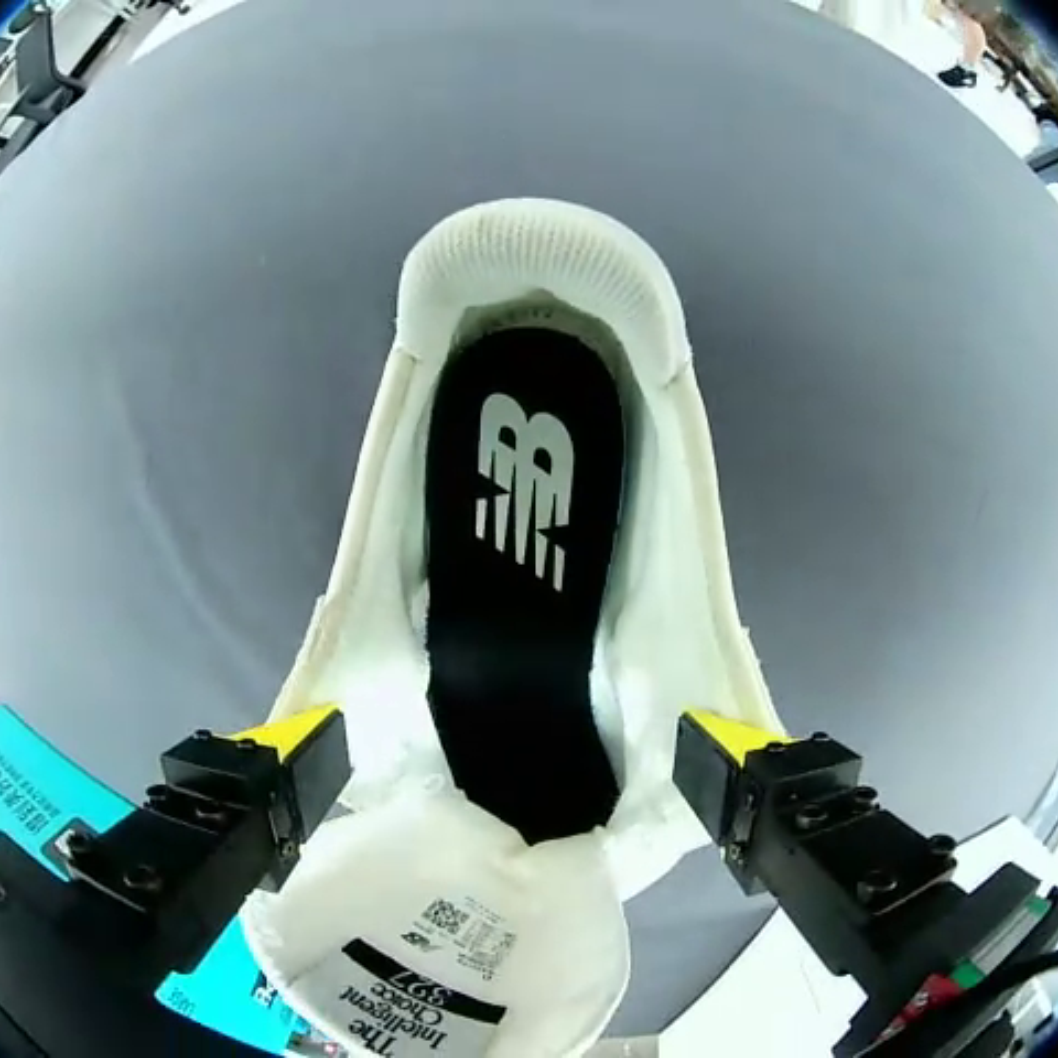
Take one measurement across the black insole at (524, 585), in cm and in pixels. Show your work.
Actual size ≈ 5.7 cm
Edge pixels: (430, 585), (605, 585)
Size in pixels = 605 - 430 = 175 px
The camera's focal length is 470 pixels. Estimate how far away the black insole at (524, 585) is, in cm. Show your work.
Distance = focal length * actual size / size in pixels = 470 * 5.7 / 175 = 15.3 cm
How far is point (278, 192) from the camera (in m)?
0.158
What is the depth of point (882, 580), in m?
0.175
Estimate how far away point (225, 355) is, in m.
0.175
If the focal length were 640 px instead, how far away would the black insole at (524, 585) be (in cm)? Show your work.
Distance = focal length * actual size / size in pixels = 640 * 5.7 / 175 = 20.8 cm
